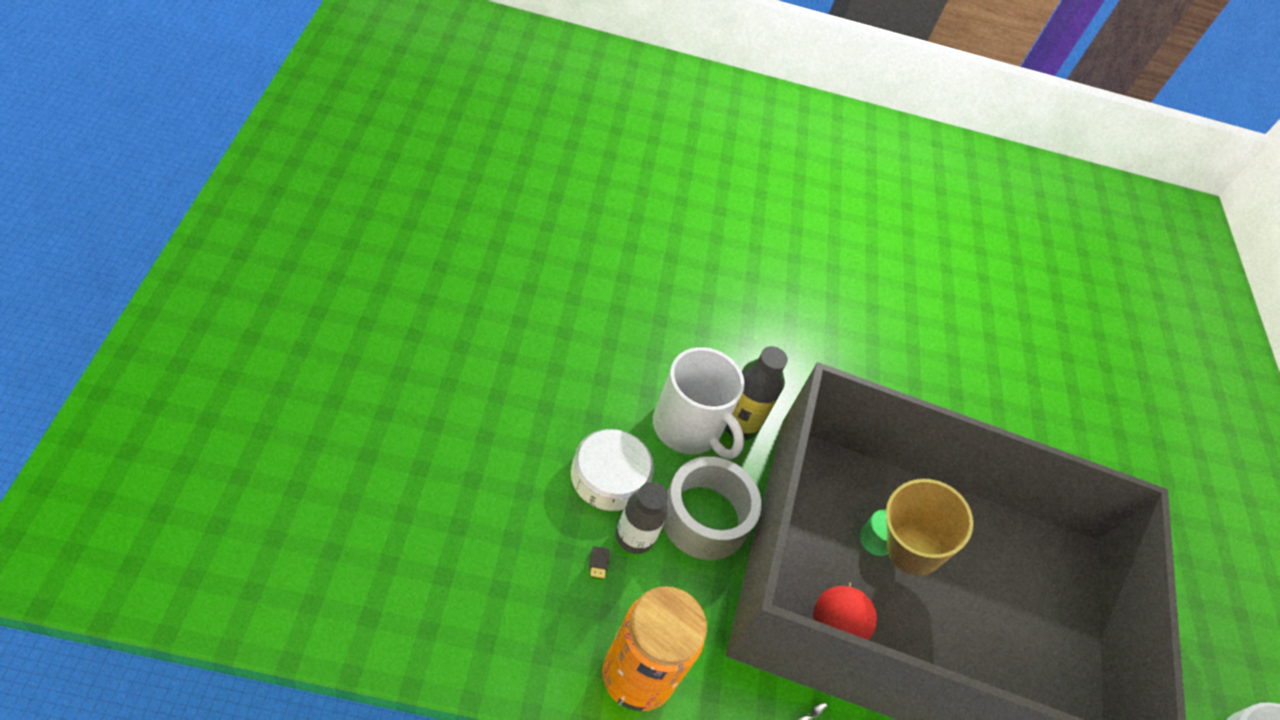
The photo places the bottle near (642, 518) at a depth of 36.9 inches.
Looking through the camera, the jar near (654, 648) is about 31.2 inches away.
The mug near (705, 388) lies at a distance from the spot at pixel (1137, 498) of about 19.1 inches.
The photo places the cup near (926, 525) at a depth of 40.0 inches.
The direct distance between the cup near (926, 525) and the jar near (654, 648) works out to 14.7 inches.
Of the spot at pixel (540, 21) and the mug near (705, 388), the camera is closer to the mug near (705, 388).
